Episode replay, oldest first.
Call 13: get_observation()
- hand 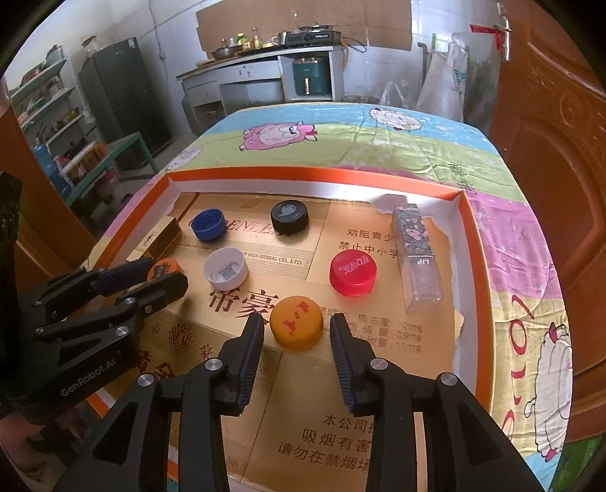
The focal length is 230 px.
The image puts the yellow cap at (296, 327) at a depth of 12 centimeters.
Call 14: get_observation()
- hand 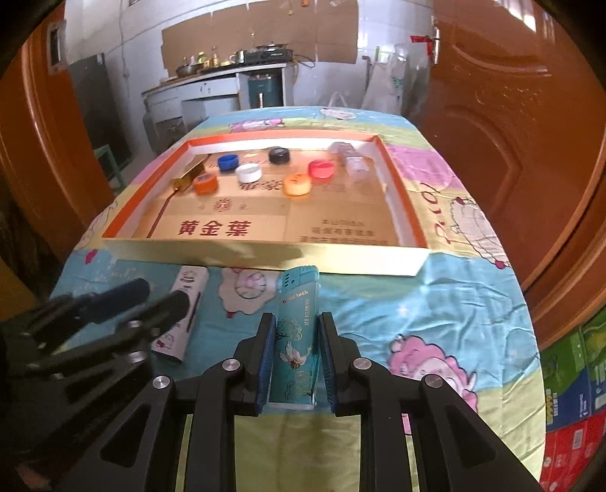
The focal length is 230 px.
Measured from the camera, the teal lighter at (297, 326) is 12 centimeters away.
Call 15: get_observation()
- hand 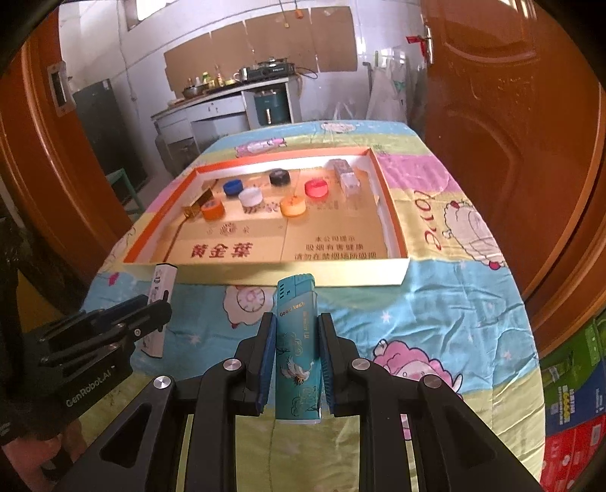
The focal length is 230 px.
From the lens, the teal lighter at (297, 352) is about 11 centimeters away.
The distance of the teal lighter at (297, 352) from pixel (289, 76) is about 172 centimeters.
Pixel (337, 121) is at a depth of 55 centimeters.
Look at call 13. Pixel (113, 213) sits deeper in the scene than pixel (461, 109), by 50 centimeters.
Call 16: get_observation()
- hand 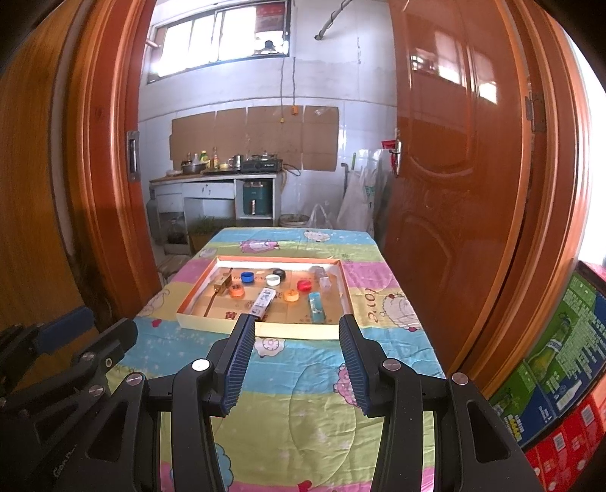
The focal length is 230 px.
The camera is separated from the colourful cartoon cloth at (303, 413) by 24 centimeters.
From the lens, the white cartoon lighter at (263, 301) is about 42 centimeters away.
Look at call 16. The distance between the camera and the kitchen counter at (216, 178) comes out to 172 centimeters.
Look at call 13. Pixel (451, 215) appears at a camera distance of 16 centimeters.
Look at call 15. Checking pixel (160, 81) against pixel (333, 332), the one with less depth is pixel (333, 332).
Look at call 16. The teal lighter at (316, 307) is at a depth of 41 centimeters.
